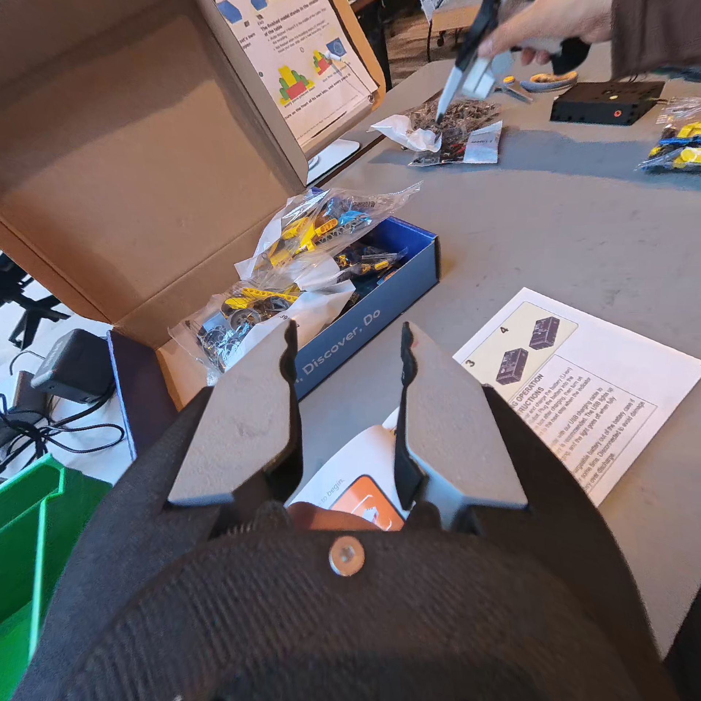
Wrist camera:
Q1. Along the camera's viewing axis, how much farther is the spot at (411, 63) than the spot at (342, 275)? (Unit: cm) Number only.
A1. 262.2

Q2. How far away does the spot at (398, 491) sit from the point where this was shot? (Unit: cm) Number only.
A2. 8.1

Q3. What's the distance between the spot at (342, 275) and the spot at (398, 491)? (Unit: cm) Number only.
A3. 25.5

